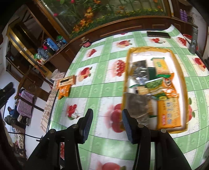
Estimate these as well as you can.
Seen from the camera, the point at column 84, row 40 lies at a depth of 52.2 centimetres.
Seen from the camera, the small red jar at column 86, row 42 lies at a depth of 53.4 centimetres.
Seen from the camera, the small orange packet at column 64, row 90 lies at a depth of 35.7 centimetres.
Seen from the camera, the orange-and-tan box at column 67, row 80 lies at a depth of 38.7 centimetres.
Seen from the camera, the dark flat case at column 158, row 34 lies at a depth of 33.2 centimetres.
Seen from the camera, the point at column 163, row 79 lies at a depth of 19.9 centimetres.
